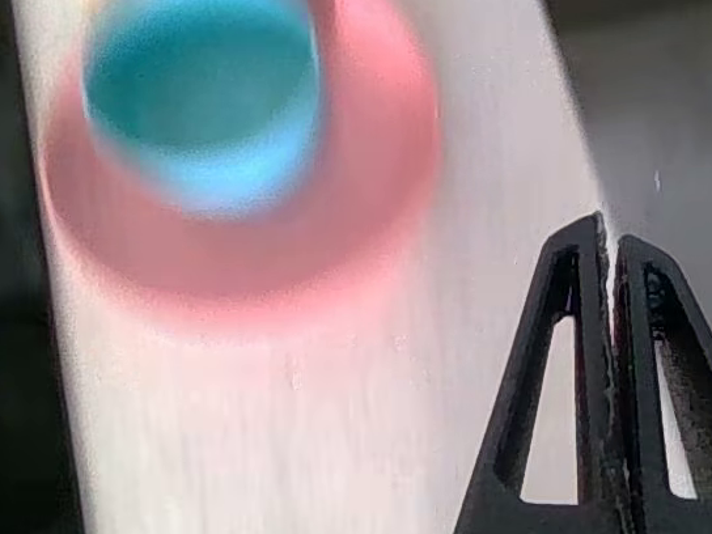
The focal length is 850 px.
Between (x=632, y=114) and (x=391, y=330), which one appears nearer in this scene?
(x=391, y=330)

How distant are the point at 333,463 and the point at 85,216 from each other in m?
0.172

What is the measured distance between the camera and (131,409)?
438mm

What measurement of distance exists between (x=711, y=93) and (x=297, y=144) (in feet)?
1.304

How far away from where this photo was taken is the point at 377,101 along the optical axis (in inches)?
17.85

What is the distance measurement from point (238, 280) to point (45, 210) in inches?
4.41

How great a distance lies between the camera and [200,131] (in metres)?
0.437

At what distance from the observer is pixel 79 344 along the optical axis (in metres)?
0.453

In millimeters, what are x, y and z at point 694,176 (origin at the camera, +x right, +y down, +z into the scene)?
(264, -72, 634)

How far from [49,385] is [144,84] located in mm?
154

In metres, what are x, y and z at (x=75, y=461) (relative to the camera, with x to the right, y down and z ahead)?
(-0.131, 0.093, 0.436)

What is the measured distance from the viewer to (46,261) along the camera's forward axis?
1.553 ft

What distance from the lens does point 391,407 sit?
415 millimetres

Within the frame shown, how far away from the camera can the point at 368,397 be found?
41.9 centimetres

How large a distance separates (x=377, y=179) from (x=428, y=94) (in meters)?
0.051

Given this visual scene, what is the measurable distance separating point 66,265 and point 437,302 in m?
0.192

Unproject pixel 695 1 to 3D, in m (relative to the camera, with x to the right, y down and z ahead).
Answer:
(0.275, -0.217, 0.658)

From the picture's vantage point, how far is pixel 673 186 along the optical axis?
24.96 inches

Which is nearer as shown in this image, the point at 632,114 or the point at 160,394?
the point at 160,394

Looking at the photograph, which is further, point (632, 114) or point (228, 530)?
point (632, 114)

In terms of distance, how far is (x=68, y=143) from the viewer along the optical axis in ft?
1.513
